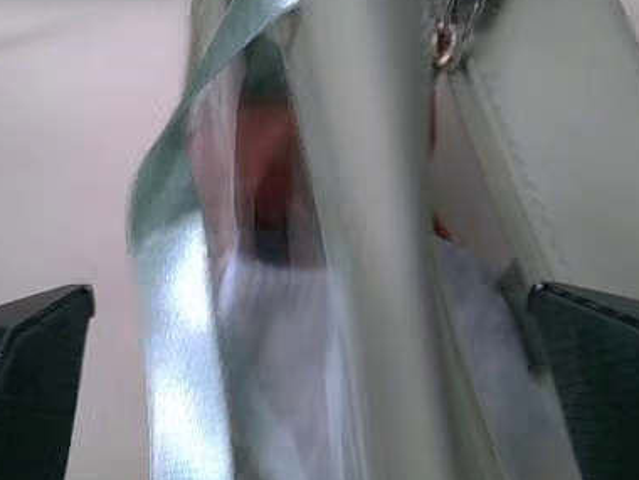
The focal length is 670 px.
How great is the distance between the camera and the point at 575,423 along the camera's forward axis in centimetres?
9.3

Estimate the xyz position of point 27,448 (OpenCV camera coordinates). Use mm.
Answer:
(-33, 23, 71)

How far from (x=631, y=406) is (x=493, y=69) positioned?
6.6cm

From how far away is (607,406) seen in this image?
3.37 inches

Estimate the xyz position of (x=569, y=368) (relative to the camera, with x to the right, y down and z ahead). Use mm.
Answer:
(34, 18, 94)

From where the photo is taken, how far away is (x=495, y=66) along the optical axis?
12.3 centimetres

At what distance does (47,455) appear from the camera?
0.253ft

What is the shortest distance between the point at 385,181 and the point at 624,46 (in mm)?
60

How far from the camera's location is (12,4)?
0.286 m

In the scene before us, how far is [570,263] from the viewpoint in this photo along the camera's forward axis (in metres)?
0.115

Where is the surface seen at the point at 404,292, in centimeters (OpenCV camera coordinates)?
(1.1, 0.7, 9.0)

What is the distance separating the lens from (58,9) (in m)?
0.289

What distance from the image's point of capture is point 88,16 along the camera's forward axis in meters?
0.290

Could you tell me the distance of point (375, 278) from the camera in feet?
0.294
